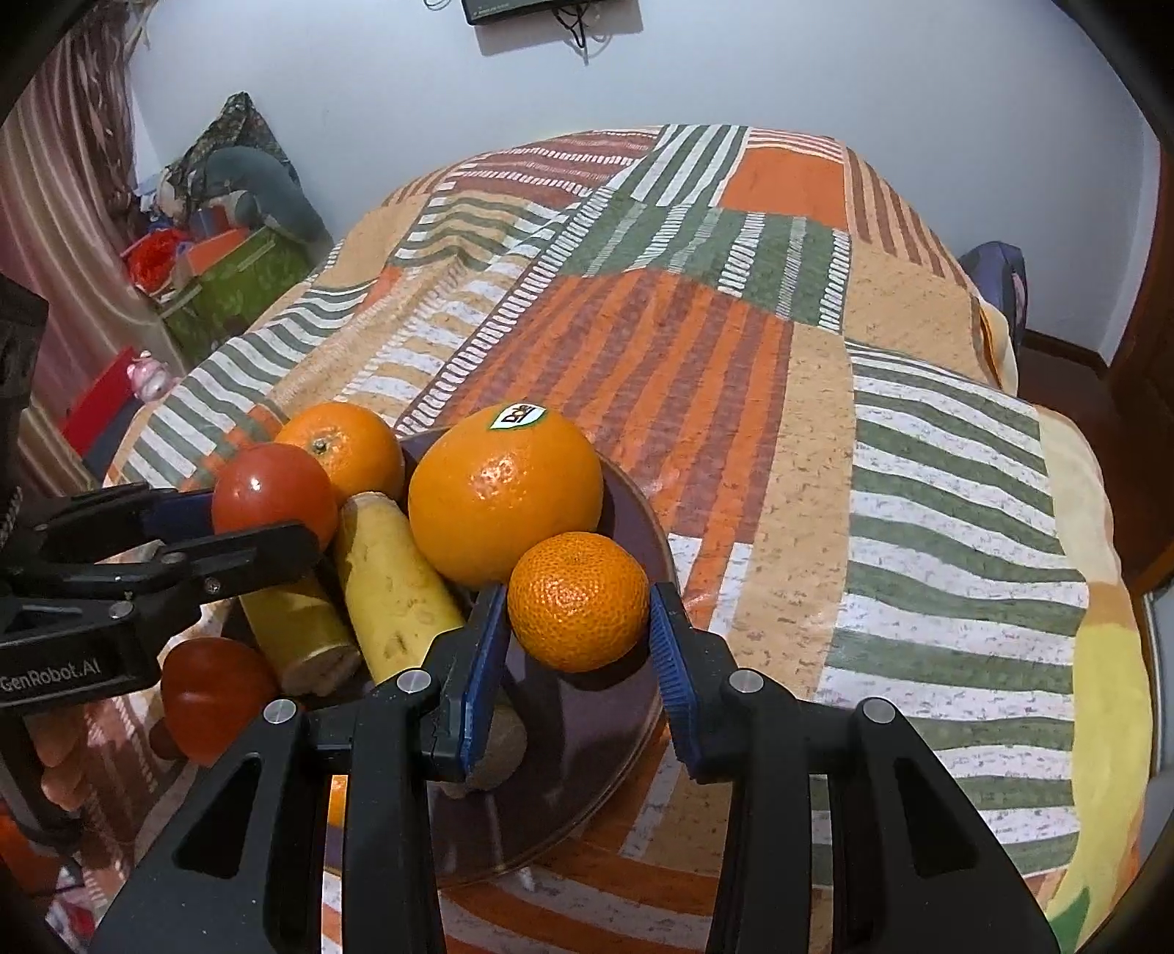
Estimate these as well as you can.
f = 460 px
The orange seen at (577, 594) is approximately 0.035 m in width.
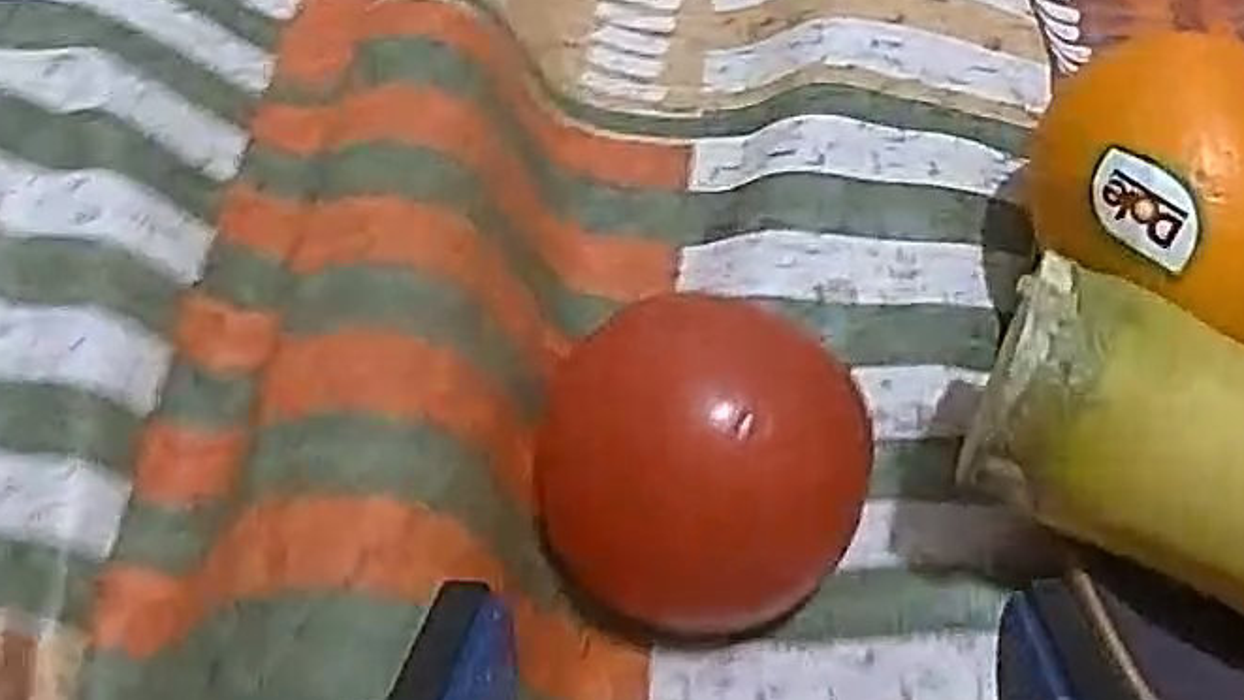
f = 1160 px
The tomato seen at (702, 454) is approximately 0.044 m in width.
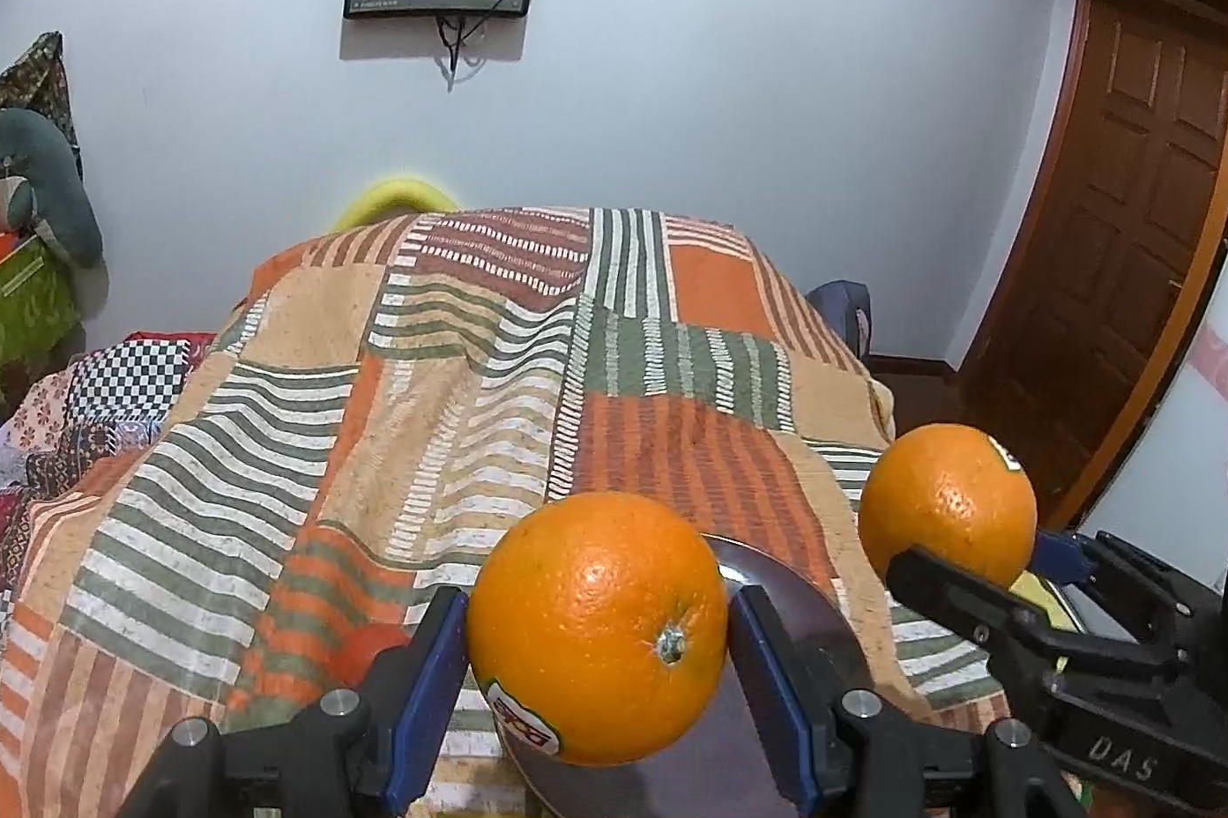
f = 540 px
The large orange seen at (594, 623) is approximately 0.053 m in width.
